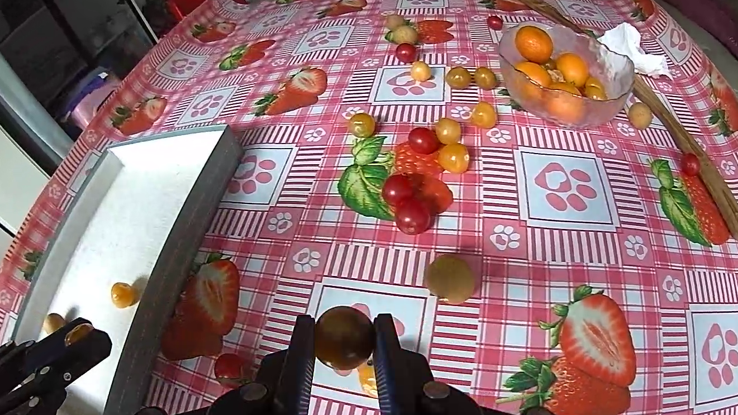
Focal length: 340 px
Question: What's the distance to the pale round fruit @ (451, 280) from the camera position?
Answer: around 174 mm

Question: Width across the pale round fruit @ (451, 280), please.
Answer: around 28 mm

